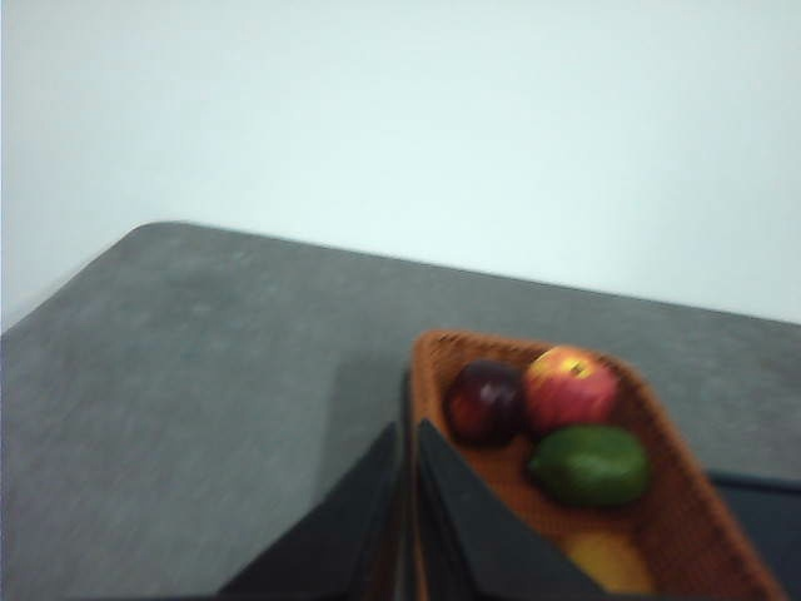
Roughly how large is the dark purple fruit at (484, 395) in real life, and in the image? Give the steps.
Physical size ≈ 6.2 cm
Edges: (481, 442), (487, 359)
Size in pixels = sqrt((487 - 481)^2 + (442 - 359)^2) = 83 px
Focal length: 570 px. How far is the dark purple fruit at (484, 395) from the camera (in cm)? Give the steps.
Distance = focal length * physical size / size in pixels = 570 * 6.2 / 83 = 42.6 cm
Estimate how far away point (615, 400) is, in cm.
48.2
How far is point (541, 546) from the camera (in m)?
0.08
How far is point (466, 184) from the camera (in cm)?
72.9
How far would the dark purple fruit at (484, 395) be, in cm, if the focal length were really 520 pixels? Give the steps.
Distance = focal length * physical size / size in pixels = 520 * 6.2 / 83 = 38.8 cm
